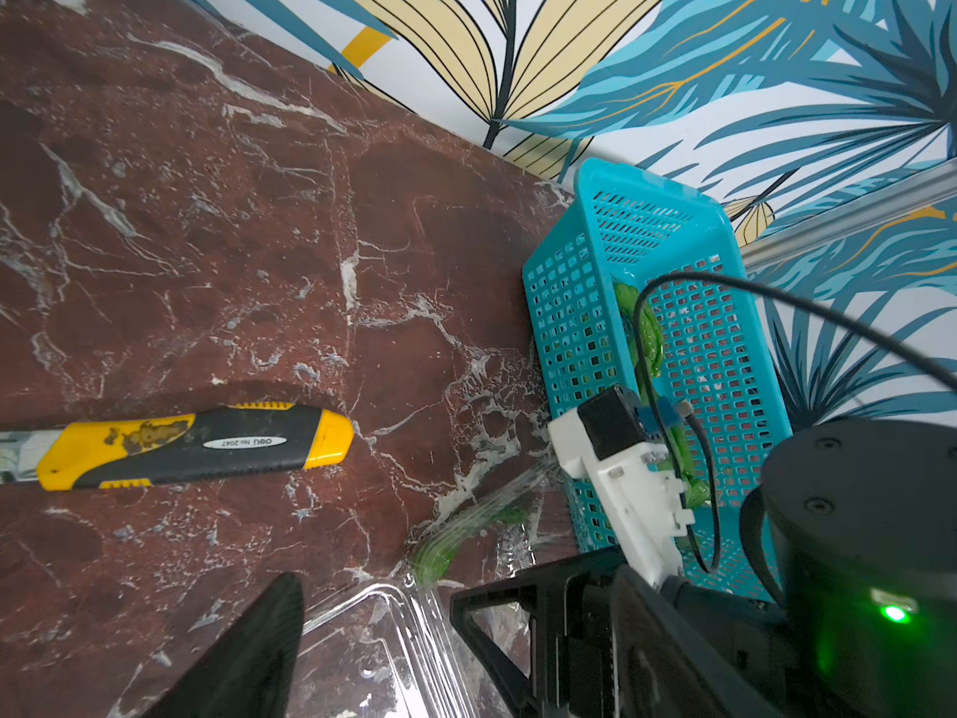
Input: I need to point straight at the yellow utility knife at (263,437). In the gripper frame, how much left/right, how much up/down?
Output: 10.2 centimeters left / 4.3 centimeters down
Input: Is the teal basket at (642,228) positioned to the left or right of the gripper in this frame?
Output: right
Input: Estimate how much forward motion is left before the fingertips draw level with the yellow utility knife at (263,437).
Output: 11.0 centimeters
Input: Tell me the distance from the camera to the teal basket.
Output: 40.8 centimeters
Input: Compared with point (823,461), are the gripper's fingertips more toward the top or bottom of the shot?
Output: bottom
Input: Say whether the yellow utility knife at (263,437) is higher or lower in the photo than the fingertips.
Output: higher
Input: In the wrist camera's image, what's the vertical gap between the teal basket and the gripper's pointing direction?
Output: 1.4 centimeters up
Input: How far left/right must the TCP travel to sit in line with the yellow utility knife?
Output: 10.2 centimeters left
